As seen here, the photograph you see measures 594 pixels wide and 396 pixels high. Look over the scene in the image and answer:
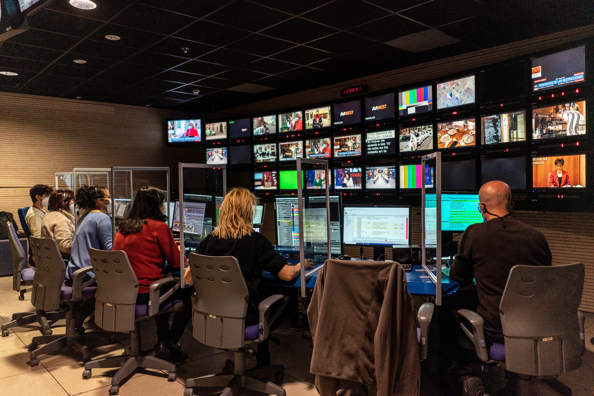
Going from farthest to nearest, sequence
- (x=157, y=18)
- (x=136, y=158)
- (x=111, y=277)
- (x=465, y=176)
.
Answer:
(x=136, y=158)
(x=465, y=176)
(x=157, y=18)
(x=111, y=277)

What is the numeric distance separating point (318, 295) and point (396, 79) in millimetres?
4170

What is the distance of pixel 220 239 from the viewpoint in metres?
2.58

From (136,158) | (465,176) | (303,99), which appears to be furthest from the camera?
(136,158)

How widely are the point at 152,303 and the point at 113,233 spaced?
1.05 metres

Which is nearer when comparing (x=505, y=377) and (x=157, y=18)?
(x=505, y=377)

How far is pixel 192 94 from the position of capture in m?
6.91

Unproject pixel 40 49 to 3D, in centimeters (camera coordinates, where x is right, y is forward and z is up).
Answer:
(-293, 456, 170)

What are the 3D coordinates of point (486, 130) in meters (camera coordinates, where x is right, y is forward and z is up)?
(2.01, 4.24, 0.72)

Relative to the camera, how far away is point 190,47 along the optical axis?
454 cm

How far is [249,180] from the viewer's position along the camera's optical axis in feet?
22.8

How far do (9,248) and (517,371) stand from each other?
22.6 ft

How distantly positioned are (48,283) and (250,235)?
1.78 m

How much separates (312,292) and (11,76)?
5.79 meters

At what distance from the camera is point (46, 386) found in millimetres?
2799

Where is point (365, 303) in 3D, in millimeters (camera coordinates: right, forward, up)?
(336, 1958, -515)

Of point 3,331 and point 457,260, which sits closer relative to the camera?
point 457,260

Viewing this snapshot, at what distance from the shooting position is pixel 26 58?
15.9 ft

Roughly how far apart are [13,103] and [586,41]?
7.88 meters

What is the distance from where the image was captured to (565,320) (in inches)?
78.5

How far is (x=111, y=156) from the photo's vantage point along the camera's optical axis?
25.1 ft

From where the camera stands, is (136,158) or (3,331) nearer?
(3,331)

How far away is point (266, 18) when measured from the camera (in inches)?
149
